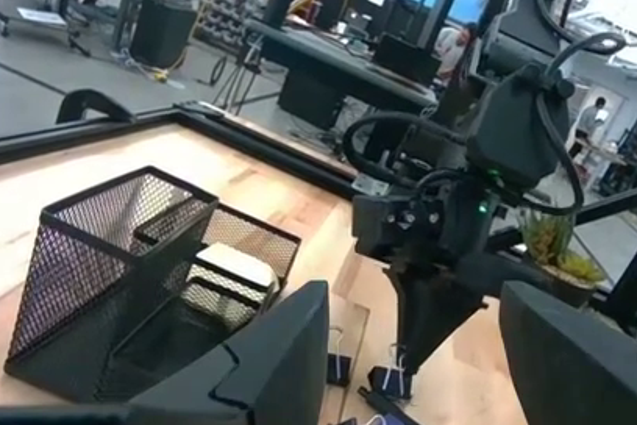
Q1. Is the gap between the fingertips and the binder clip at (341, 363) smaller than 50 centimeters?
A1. yes

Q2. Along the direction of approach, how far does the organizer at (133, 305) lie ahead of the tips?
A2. Roughly 15.5 centimeters.

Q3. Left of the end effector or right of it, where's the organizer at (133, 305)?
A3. I'd say left.

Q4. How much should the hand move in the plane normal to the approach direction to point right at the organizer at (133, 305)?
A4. It's 14.6 centimeters left and 9.1 centimeters down in the gripper's frame.

